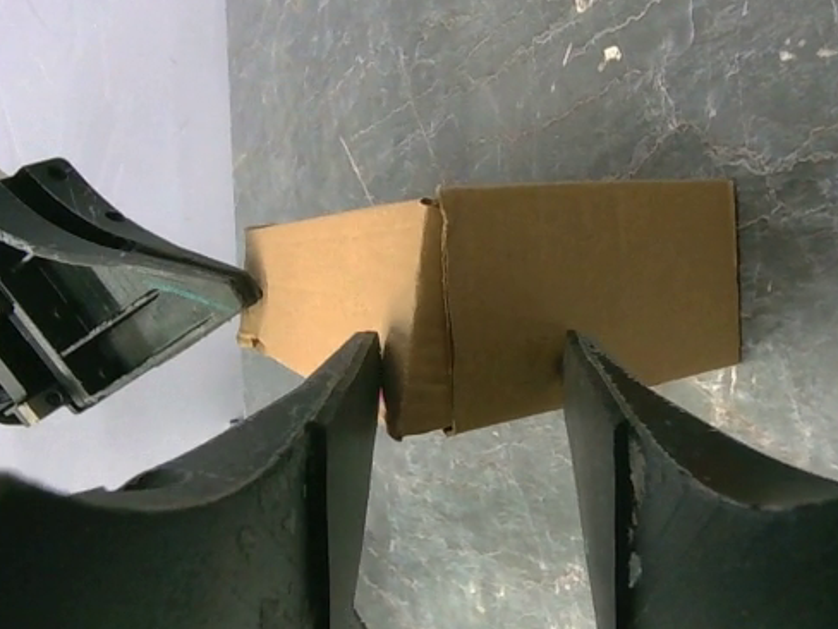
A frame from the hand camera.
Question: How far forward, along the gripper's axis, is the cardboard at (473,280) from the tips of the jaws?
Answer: Approximately 0.6 centimeters.

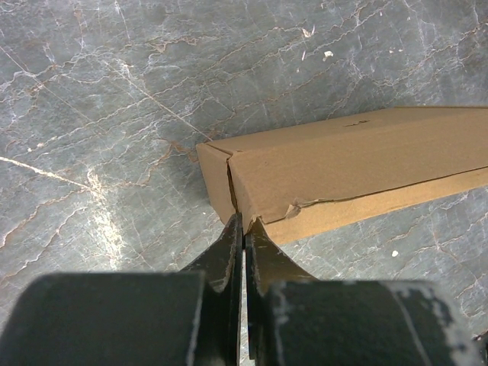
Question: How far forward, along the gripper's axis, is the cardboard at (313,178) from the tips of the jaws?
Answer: Approximately 1.4 centimeters.

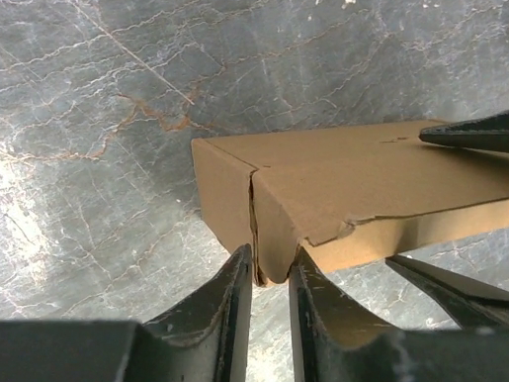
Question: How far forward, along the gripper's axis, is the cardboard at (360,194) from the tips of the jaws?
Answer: Approximately 1.1 centimeters.

